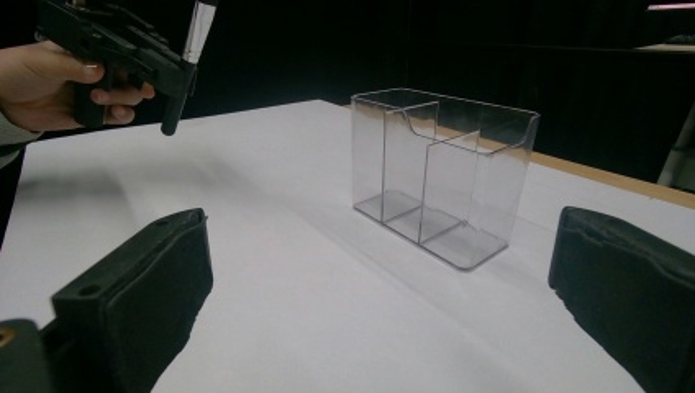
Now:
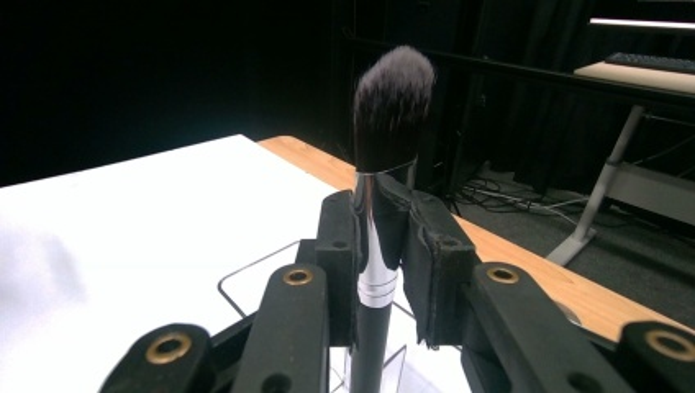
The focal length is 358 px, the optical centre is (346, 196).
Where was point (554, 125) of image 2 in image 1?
[613, 119]
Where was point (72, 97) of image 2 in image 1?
hidden
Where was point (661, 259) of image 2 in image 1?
out of view
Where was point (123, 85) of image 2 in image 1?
[215, 79]
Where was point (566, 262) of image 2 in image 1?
hidden
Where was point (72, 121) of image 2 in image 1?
hidden
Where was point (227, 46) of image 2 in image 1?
[297, 48]
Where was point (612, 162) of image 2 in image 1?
[678, 148]
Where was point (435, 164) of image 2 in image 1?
hidden
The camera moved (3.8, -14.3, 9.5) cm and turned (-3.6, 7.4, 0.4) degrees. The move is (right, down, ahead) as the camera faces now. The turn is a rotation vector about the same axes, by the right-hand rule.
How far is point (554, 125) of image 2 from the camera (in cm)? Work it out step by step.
Same point in image 1: (613, 119)
Lens distortion: small
Without the rotation = (613, 119) rotated by (3.6, -7.4, -0.4) degrees = (550, 101)
Parallax in y = 101 - 125 = -24 px
Pixels from centre = 101 - 196 = -95 px
Depth = (focal length × move down - pixels from centre × move ahead) / parallax = (358 × (-14.3) - (-95) × 9.5) / (-24) = (-5119.4 - (-902.5)) / (-24) = -4216.9 / (-24) = 175.7 cm
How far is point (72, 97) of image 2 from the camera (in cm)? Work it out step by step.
Same point in image 1: hidden, so can't triangulate
Estimated depth ≈ 89.2 cm
